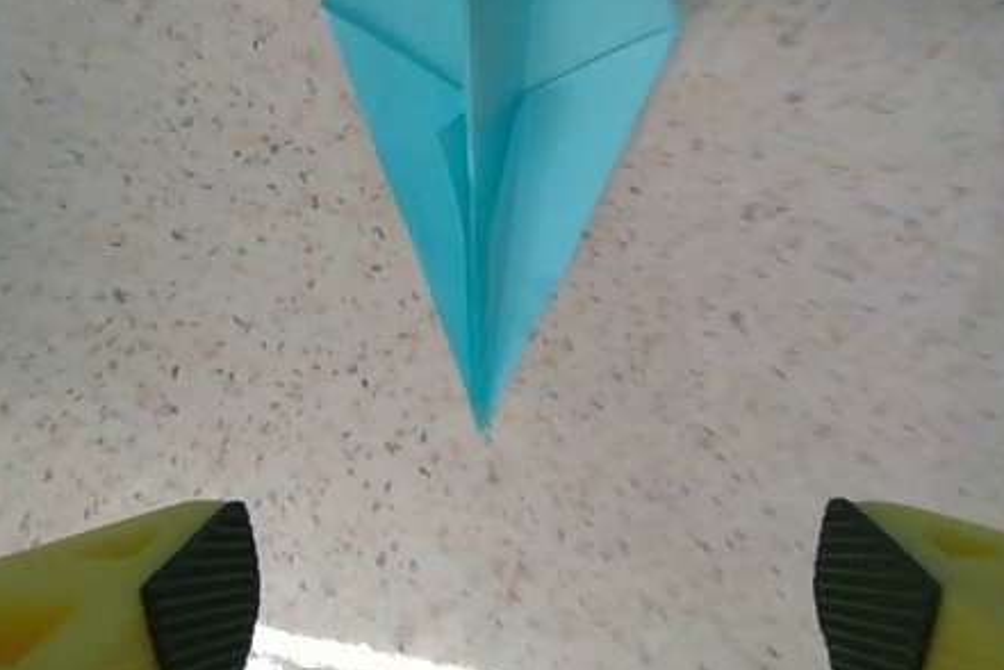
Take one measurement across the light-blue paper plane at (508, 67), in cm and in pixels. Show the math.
Real span ≈ 9.7 cm
Edges: (361, 110), (678, 18)
Apparent span = √((678 - 361)² + (110 - 18)²) = 330 px
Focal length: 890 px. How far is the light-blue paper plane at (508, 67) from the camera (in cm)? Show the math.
Distance = focal length · real span / apparent span = 890 · 9.7 / 330 = 26.2 cm
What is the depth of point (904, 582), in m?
0.076
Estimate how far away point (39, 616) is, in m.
0.067
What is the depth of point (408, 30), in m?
0.264
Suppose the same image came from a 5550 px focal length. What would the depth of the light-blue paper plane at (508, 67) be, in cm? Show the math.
Distance = focal length · real span / apparent span = 5550 · 9.7 / 330 = 163.1 cm
